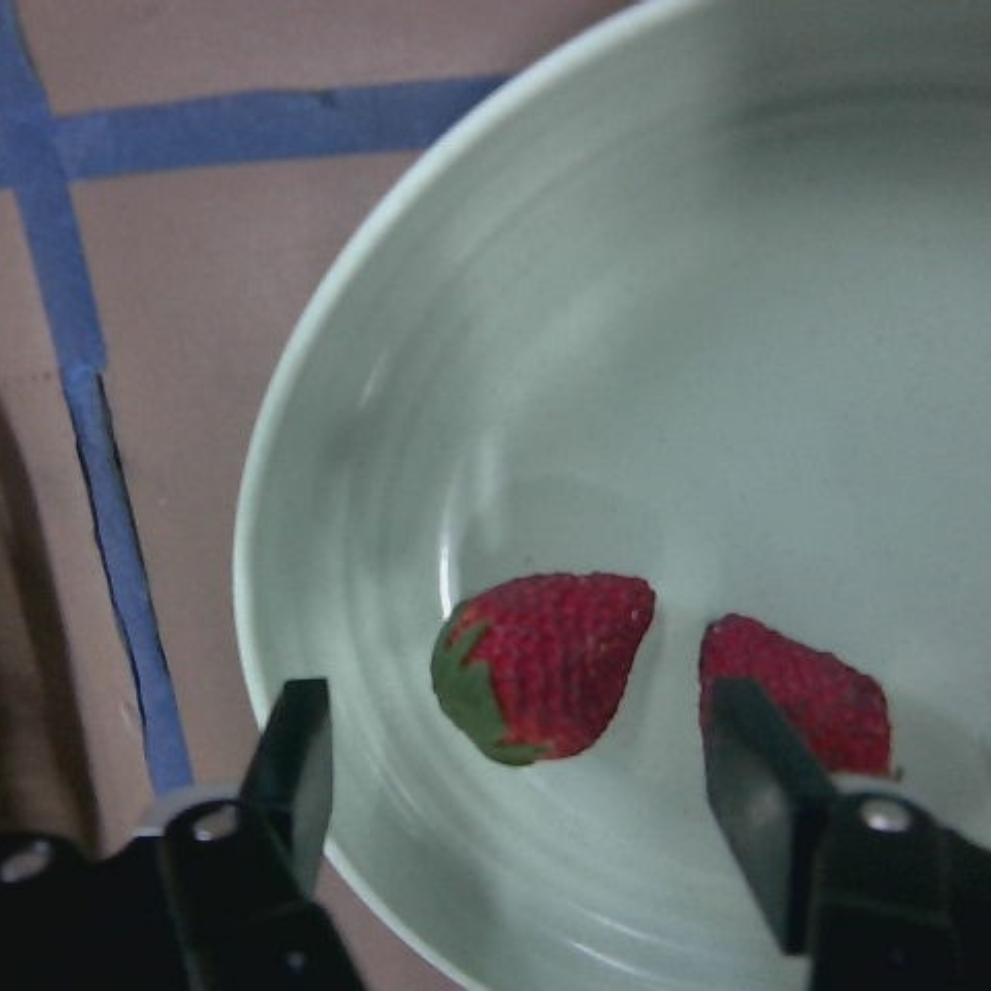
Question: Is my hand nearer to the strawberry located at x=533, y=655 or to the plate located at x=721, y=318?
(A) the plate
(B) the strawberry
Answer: B

